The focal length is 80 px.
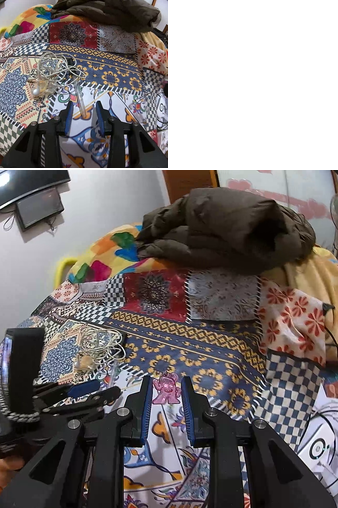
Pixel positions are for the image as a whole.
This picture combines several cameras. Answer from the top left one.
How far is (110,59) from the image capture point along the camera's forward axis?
0.198m

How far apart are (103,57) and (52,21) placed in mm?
266

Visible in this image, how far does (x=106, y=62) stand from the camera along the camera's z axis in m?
0.191

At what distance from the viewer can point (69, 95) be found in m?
0.140

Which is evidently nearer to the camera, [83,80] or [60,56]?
[83,80]

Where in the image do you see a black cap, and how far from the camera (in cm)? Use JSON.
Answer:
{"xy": [70, 62], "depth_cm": 17.3}

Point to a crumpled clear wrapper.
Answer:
[45, 89]

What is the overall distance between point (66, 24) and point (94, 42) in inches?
5.20

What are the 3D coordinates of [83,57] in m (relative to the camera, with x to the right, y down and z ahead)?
(-0.001, -0.065, 0.190)

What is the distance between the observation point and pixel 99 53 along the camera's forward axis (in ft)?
0.669

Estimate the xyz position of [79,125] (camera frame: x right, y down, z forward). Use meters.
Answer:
(-0.008, 0.067, 0.117)

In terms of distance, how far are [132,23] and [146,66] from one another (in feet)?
0.532

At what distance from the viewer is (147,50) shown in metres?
0.211

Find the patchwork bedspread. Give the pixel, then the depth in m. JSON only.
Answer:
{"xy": [110, 72], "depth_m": 0.175}

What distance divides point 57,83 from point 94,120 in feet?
0.313

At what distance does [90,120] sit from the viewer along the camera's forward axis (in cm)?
12.3

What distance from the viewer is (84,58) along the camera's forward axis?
0.189 m

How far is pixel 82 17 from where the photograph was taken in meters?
0.229

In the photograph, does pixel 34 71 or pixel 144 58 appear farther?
pixel 144 58

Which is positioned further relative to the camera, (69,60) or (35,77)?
(69,60)
